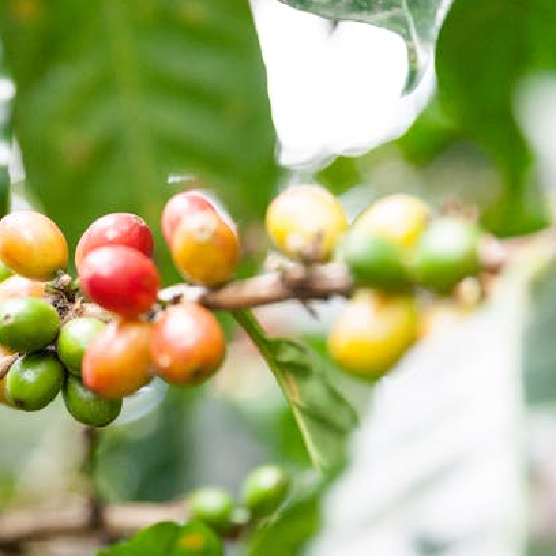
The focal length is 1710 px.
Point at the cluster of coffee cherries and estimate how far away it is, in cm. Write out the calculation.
Location: (383, 267)
Edges: (274, 202), (459, 314)
Size in the image = sqrt((459 - 274)^2 + (314 - 202)^2) = 216 px
Physical size ≈ 3.5 cm
Depth = focal length * physical size / size in the image = 1710 * 3.5 / 216 = 27.7 cm
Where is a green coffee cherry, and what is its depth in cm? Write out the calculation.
Location: (446, 254)
Edges: (425, 286), (468, 222)
Size in the image = sqrt((468 - 425)^2 + (286 - 222)^2) = 77 px
Physical size ≈ 1.2 cm
Depth = focal length * physical size / size in the image = 1710 * 1.2 / 77 = 26.6 cm
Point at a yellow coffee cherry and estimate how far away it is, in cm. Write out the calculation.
Location: (374, 333)
Edges: (338, 363), (412, 297)
Size in the image = sqrt((412 - 338)^2 + (363 - 297)^2) = 99 px
Physical size ≈ 1.6 cm
Depth = focal length * physical size / size in the image = 1710 * 1.6 / 99 = 27.6 cm
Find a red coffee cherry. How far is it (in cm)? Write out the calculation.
Location: (120, 280)
Edges: (79, 263), (156, 296)
Size in the image = sqrt((156 - 79)^2 + (296 - 263)^2) = 84 px
Physical size ≈ 1.4 cm
Depth = focal length * physical size / size in the image = 1710 * 1.4 / 84 = 28.5 cm
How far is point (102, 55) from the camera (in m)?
0.473
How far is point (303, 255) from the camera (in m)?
0.281
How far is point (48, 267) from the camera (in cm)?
30.9
